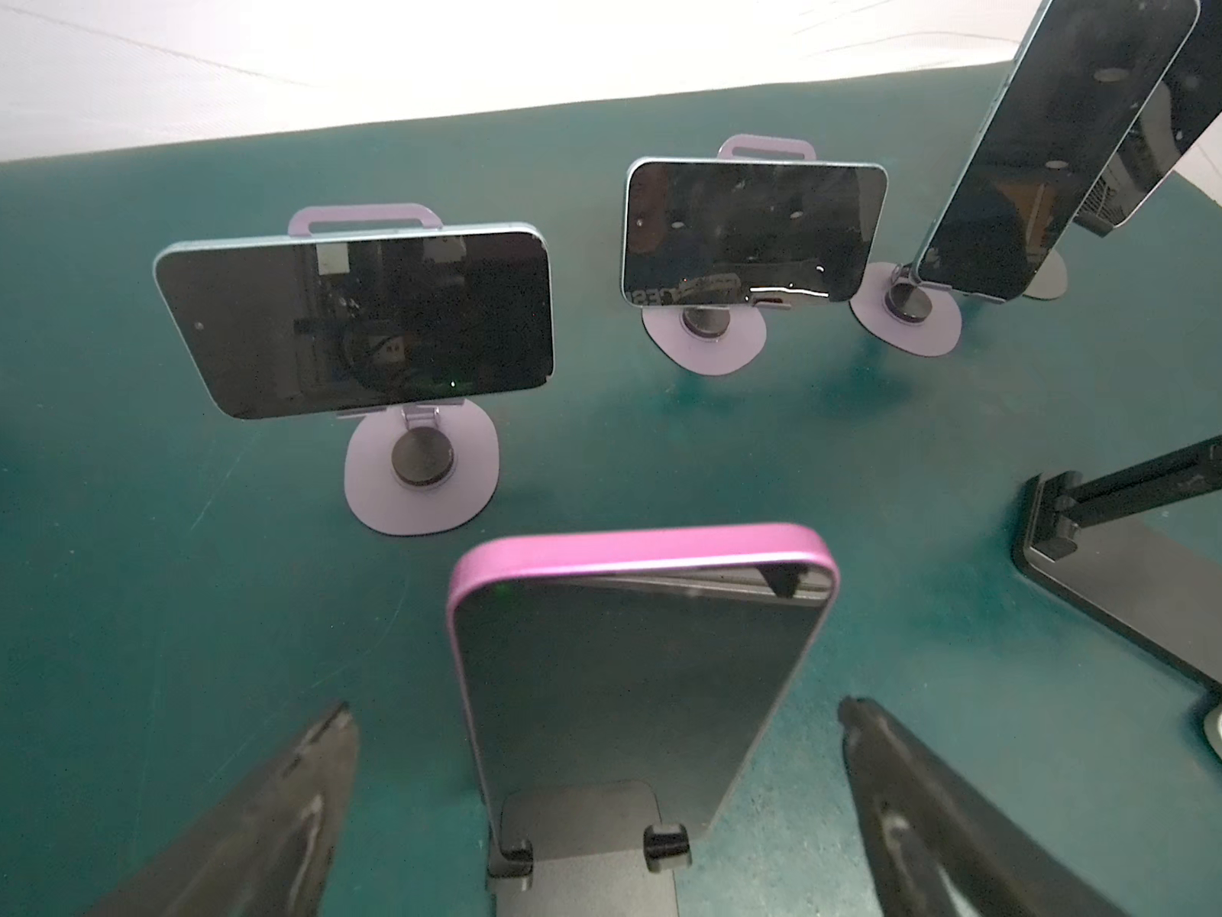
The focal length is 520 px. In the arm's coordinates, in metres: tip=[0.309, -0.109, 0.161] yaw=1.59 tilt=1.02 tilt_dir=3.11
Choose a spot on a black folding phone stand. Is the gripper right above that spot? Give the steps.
Black folding phone stand: pixel (1158, 594)
Where the gripper would land: (582, 745)
Gap right in the image ≈ 0.331 m
Gap up in the image ≈ 0.075 m
Image right, in the arm's axes = (cos(yaw), sin(yaw)) = (cos(1.59), sin(1.59)) = (-0.019, 1.000)
Image up, in the arm's axes = (-sin(yaw), cos(yaw)) = (-1.000, -0.019)
Move = gap right · image right + gap up · image up = 0.331 · (-0.019, 1.000) + 0.075 · (-1.000, -0.019) = (-0.081, 0.330) m
Goal = tip + move = (0.309, -0.109) + (-0.081, 0.330) = (0.228, 0.221) m
Length of the move = √((-0.081)² + 0.330²) = 0.340 m
Lined up (within 0.02 m)? 0.340 ≥ 0.02, so no
